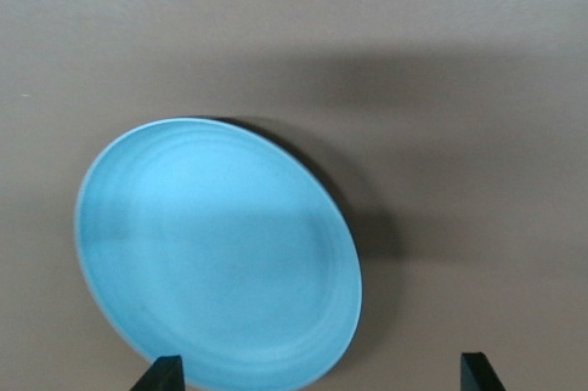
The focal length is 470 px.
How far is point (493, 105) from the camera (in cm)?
25.9
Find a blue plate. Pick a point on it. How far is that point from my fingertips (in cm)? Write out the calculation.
Where the fingertips would meet: pixel (324, 359), depth ≈ 16.4 cm
Blue plate: pixel (215, 248), depth ≈ 33.0 cm
Ahead = object depth - fingertip depth = 33.0 - 16.4 = 16.6 cm
Right of the fingertips ≈ -8.7 cm
Down from the fingertips ≈ -1.8 cm
Distance = sqrt(ahead^2 + right^2 + down^2) = sqrt(16.6^2 + (-8.7)^2 + (-1.8)^2) = 18.8 cm
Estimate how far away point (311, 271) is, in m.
0.317
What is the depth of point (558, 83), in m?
0.248
